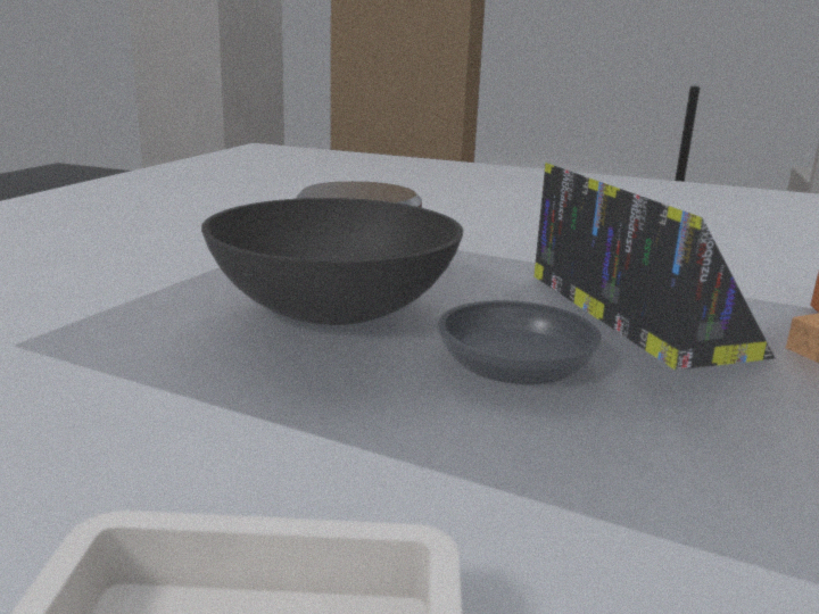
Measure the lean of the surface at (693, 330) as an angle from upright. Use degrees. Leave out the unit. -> 0
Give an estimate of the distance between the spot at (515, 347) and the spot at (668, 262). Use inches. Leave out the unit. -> 3.0
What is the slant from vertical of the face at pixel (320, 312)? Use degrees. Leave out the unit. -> 46
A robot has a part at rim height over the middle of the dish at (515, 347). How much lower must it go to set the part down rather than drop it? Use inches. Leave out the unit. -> 0.5
